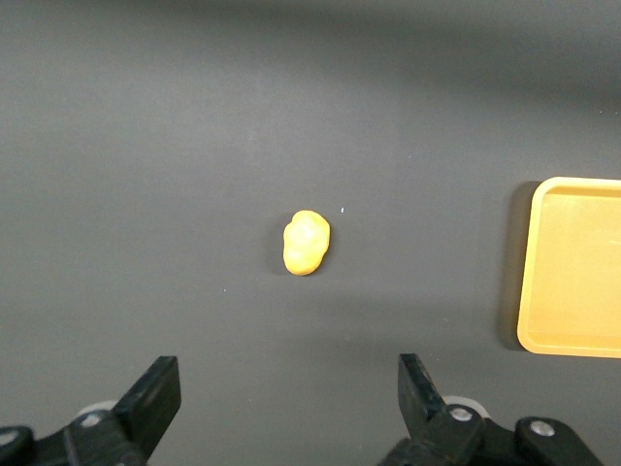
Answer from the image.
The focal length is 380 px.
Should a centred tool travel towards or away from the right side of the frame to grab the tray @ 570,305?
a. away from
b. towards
b
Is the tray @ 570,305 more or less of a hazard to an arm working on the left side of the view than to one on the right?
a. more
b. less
b
